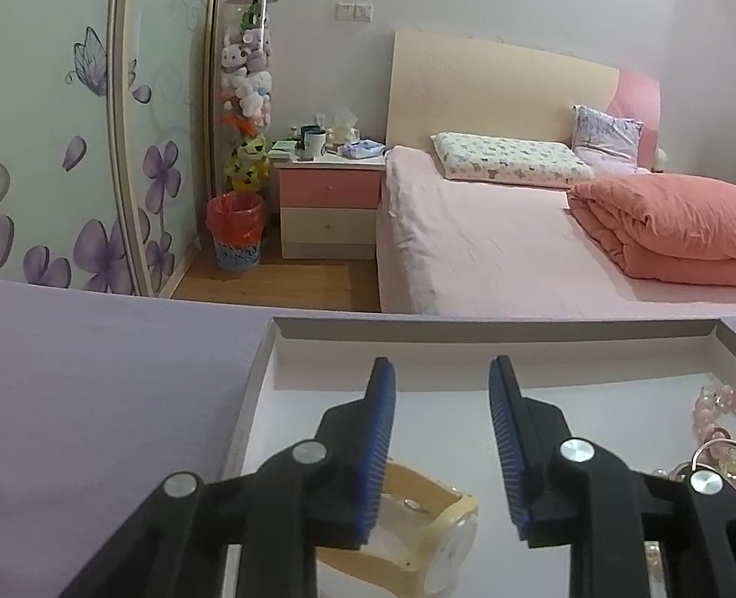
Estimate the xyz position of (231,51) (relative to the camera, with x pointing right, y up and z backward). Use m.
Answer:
(-0.631, 1.029, -1.584)

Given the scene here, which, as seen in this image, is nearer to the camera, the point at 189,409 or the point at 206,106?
the point at 189,409

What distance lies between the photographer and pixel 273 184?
1883 millimetres

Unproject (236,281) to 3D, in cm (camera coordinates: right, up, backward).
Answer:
(-55.8, 6.5, -177.5)

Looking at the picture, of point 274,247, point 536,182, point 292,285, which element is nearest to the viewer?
point 536,182

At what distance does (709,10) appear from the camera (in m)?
1.500

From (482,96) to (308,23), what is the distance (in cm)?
90.2

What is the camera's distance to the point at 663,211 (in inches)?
36.33

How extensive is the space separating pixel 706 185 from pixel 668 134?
1.275m

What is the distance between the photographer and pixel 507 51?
5.627 ft

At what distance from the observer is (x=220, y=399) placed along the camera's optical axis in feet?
0.772

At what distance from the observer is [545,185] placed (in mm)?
1591

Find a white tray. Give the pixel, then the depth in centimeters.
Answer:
[265,369], 22.6 centimeters

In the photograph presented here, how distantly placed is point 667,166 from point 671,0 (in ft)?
3.360

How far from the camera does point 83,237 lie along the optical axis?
3.430 ft

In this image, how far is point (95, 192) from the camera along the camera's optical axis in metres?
1.080

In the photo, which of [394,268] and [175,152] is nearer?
[394,268]

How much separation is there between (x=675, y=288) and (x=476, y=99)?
4.258 ft
